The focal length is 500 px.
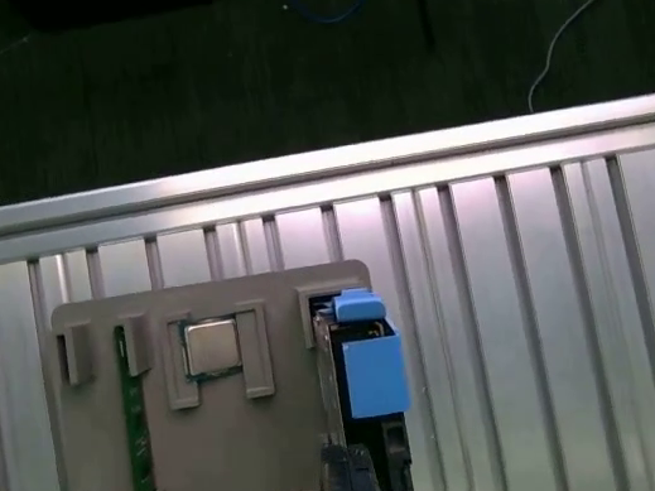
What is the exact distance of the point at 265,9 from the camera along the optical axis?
119.8cm

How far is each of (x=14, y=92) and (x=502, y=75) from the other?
116.2cm

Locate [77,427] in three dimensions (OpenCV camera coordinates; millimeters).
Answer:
(-158, 115, 306)

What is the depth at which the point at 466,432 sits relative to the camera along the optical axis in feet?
1.068

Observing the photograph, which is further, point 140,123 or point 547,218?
point 140,123

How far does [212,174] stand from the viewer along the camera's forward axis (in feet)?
1.086

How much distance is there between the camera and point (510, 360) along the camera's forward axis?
33.1 centimetres

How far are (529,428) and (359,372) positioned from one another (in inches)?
8.43

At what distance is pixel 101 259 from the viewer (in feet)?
1.057

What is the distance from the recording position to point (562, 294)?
1.103 ft

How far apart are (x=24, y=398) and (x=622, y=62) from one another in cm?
141.4

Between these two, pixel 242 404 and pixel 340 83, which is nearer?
pixel 242 404

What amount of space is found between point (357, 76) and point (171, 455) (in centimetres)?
104.7

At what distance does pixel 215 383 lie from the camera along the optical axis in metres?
0.313

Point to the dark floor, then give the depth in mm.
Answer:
[163,70], 1170 mm

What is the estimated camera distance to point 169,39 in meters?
1.178

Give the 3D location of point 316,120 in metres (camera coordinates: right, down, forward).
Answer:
(-0.027, -0.293, 1.176)

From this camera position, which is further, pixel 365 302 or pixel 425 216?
pixel 425 216
